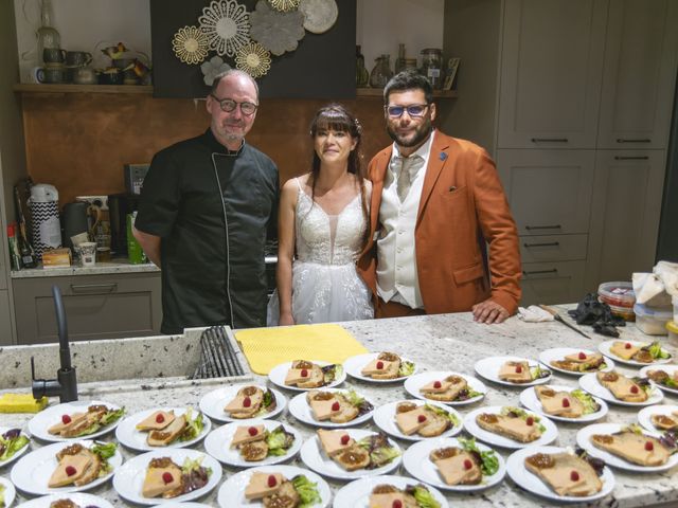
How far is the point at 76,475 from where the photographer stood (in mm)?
1171

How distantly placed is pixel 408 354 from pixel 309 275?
821 millimetres

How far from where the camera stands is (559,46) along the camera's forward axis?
3.67 meters

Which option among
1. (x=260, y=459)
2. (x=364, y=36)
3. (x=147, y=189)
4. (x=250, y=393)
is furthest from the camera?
(x=364, y=36)

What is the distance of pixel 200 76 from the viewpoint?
3400mm

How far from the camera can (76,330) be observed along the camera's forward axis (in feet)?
10.9

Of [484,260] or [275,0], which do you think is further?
[275,0]

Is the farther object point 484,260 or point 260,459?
point 484,260

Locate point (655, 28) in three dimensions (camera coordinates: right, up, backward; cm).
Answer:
(185, 132, -383)

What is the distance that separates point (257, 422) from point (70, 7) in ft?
9.88

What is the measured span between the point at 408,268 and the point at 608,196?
211 cm

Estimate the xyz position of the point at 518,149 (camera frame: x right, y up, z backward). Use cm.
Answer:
(101, 59, -371)

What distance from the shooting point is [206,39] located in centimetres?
334

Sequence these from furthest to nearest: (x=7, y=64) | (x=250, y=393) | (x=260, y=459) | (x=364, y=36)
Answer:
(x=364, y=36) > (x=7, y=64) > (x=250, y=393) > (x=260, y=459)

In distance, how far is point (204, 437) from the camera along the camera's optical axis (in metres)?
1.36

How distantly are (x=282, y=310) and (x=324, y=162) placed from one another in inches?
24.1

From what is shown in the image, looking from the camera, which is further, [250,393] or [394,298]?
[394,298]

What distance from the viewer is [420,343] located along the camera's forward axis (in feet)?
6.36

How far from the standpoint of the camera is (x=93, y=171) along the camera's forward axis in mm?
3713

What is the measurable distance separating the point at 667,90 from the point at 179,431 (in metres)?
3.71

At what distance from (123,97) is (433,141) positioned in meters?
2.03

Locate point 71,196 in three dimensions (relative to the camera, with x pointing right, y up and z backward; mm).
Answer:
(-1504, 325, -3695)

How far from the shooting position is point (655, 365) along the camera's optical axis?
1.72 metres
